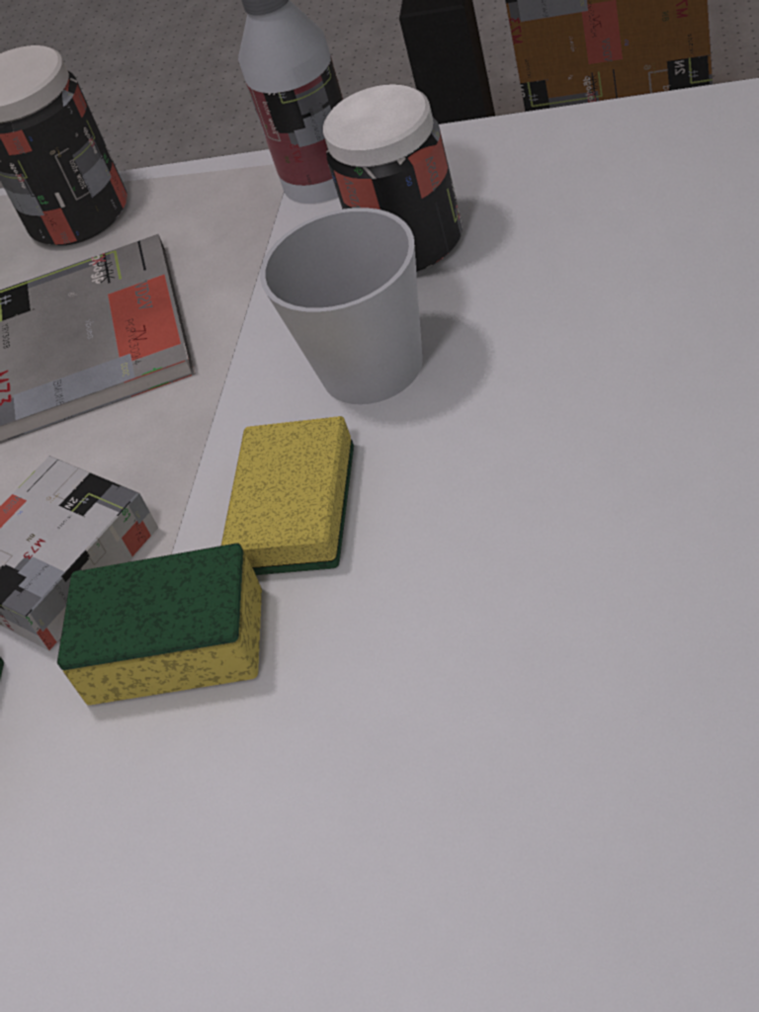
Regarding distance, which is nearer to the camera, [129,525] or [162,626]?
[162,626]

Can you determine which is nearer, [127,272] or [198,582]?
[198,582]

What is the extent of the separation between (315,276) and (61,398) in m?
0.176

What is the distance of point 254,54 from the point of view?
855 millimetres

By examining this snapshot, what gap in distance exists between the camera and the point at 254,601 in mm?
690

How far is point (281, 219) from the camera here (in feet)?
3.034

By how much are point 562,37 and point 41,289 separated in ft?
4.824

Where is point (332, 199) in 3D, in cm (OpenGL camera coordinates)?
(-3.2, 20.8, -92.5)

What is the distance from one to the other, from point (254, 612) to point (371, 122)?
306 mm

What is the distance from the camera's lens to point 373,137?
787mm

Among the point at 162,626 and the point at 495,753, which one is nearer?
the point at 495,753

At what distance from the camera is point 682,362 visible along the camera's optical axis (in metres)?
0.748

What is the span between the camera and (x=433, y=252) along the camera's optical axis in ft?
2.758

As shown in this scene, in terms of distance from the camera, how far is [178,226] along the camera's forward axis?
0.947m

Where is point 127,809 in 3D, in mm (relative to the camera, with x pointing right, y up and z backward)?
(-118, -143, -641)

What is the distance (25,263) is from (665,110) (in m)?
0.453

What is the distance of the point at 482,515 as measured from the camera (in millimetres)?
709
